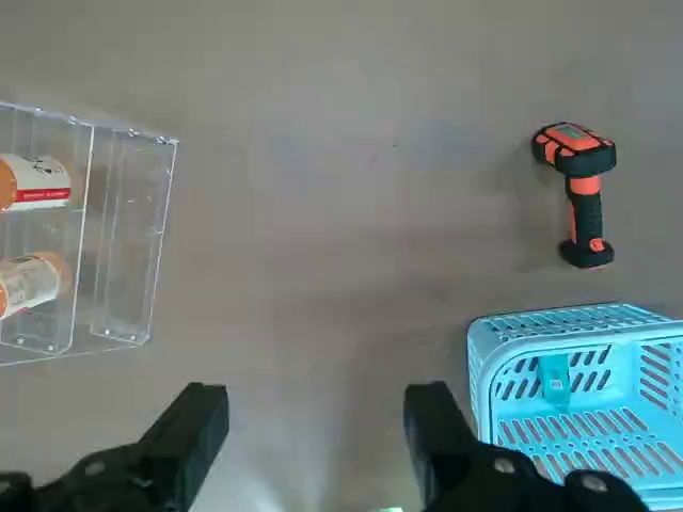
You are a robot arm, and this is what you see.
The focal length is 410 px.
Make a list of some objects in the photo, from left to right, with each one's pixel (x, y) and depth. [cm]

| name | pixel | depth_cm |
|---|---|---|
| orange pill bottle | [30, 281] | 48.1 |
| orange pill bottle | [44, 181] | 45.9 |
| clear plastic organizer | [108, 237] | 60.8 |
| teal plastic clip | [553, 370] | 60.4 |
| orange black handheld scanner | [578, 153] | 50.0 |
| light blue plastic basket | [621, 417] | 62.3 |

